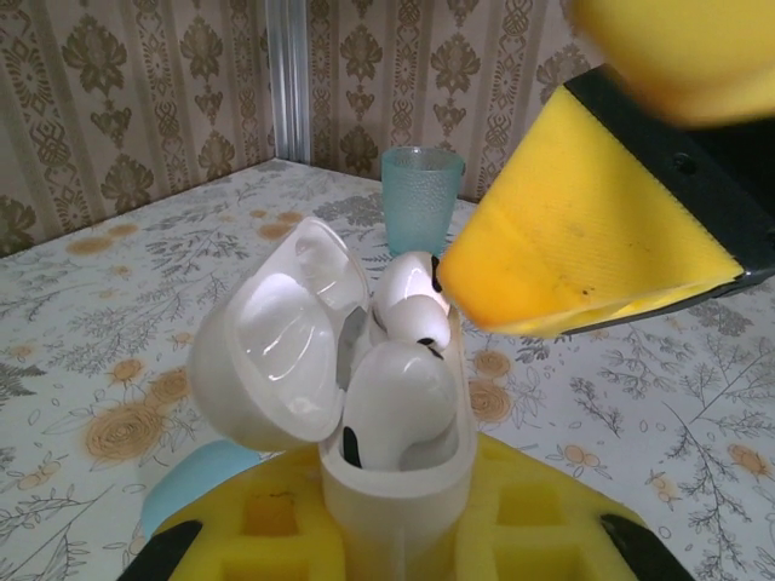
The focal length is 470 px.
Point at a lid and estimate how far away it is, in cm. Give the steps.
Location: (274, 350)
Opposite edges: (236, 291), (342, 397)
Size in the image = √((342 - 236)² + (397 - 291)²) = 150 px
Physical size ≈ 2.0 cm
Depth = focal length × physical size / size in the image = 470 × 2.0 / 150 = 6.3 cm
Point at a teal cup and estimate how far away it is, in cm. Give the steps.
Location: (420, 201)
Opposite edges: (383, 201), (455, 201)
Size in the image = 455 - 383 = 72 px
Physical size ≈ 6.9 cm
Depth = focal length × physical size / size in the image = 470 × 6.9 / 72 = 45.0 cm
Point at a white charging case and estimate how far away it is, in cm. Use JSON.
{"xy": [394, 478], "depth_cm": 5.6}
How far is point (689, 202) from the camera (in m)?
0.098
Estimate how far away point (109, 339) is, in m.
0.345
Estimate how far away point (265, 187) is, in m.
0.630
